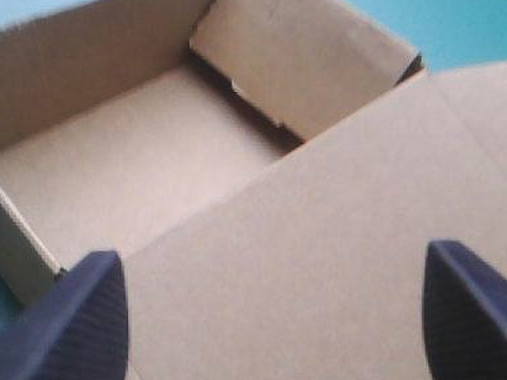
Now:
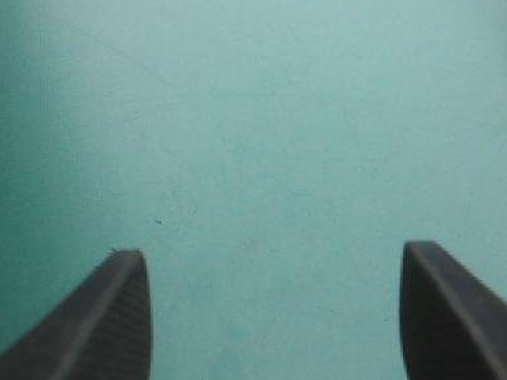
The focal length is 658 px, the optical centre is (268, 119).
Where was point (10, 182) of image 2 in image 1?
out of view
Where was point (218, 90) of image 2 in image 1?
out of view
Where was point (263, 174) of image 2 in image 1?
hidden
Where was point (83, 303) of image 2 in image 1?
on the gripper
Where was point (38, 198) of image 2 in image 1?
out of view
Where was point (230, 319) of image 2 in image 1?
out of view
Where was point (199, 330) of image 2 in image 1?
out of view
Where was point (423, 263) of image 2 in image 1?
on the gripper
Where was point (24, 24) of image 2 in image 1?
out of view
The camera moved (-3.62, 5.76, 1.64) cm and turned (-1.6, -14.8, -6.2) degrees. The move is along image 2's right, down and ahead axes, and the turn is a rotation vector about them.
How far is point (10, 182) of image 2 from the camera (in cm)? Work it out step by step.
Match in image 1: out of view, so can't triangulate
Depth: about 38.9 cm
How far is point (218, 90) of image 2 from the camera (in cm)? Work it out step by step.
Match in image 1: out of view, so can't triangulate
Depth: about 45.2 cm
